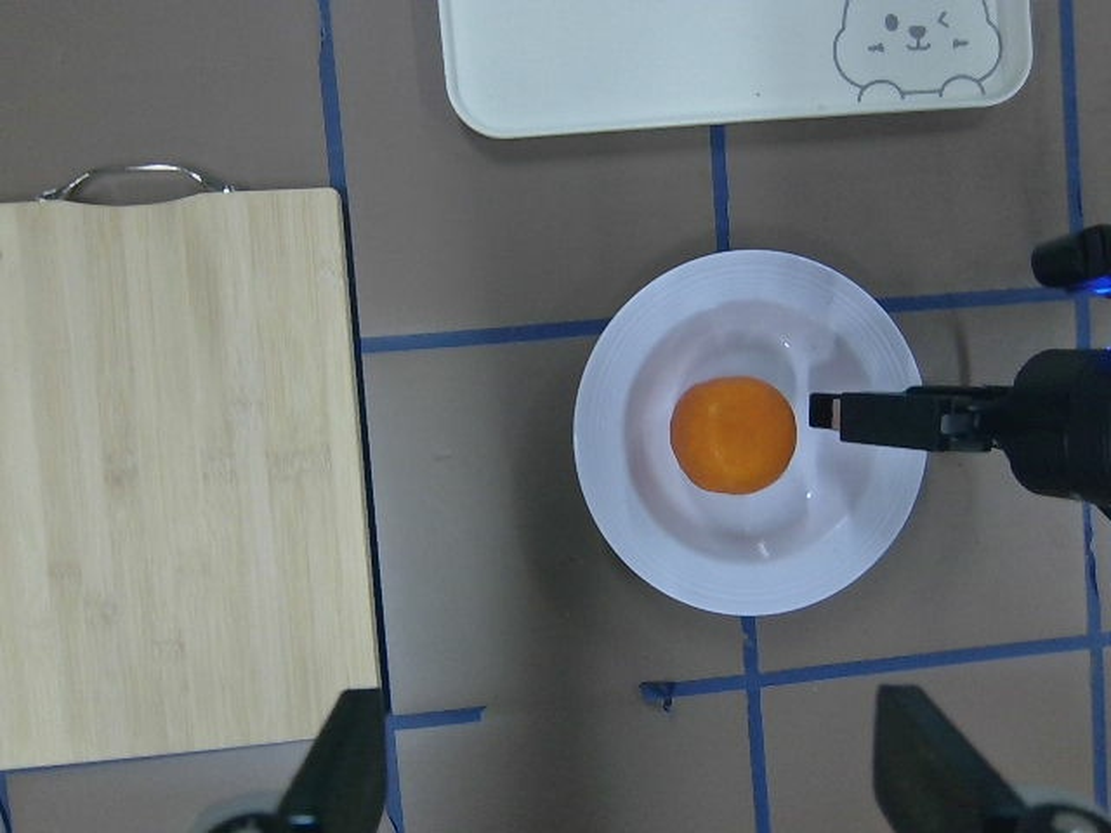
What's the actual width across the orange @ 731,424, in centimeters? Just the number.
7.3

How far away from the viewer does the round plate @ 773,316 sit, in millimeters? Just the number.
506

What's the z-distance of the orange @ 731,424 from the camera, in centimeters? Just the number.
45.5

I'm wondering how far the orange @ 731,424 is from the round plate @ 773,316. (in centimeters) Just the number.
9.2

